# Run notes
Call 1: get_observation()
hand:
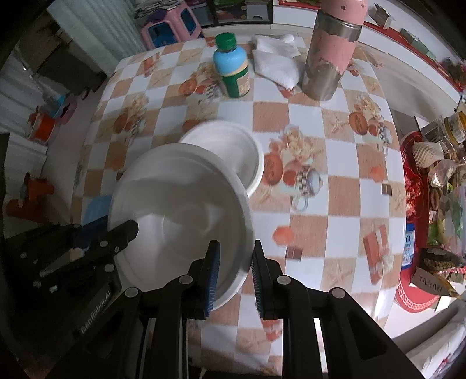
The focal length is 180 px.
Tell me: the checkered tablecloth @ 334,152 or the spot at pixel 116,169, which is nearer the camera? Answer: the checkered tablecloth @ 334,152
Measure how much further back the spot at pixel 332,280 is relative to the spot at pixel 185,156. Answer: 10.4 cm
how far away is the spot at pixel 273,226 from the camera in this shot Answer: 26.1 cm
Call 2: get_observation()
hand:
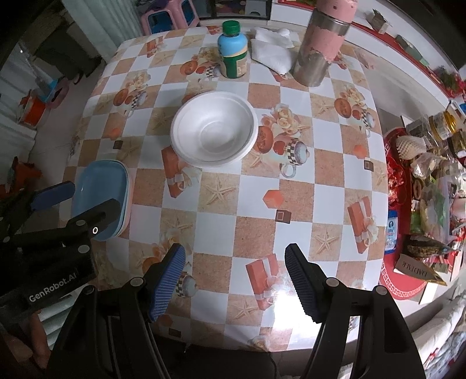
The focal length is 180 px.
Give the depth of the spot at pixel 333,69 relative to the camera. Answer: 30.4 cm
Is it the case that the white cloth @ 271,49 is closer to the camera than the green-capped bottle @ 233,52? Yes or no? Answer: no
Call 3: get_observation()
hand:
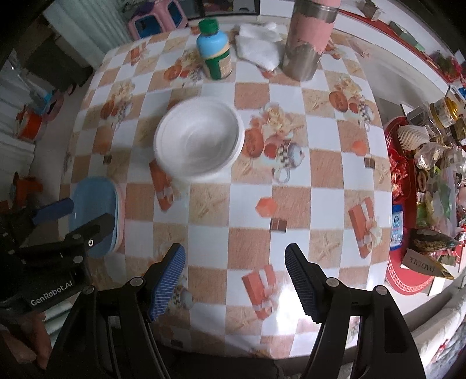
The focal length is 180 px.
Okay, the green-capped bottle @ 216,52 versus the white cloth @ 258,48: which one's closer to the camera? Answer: the green-capped bottle
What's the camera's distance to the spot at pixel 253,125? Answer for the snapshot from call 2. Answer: 24.2 cm
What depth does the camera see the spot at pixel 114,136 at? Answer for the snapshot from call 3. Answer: 29.4 cm
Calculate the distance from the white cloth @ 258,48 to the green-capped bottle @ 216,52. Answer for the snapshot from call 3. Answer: 10.7 cm
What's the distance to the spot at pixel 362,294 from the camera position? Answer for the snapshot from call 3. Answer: 6.5 cm
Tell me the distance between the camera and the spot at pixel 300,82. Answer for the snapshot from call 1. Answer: 27.8 cm
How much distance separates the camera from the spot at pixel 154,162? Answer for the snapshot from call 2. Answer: 29.3 cm
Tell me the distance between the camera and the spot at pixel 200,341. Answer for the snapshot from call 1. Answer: 24.8 cm
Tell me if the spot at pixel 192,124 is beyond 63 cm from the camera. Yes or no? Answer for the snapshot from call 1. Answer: no
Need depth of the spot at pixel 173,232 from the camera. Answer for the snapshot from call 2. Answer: 28.1 cm
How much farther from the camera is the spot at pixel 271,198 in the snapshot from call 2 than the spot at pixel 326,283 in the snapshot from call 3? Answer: 20.9 cm
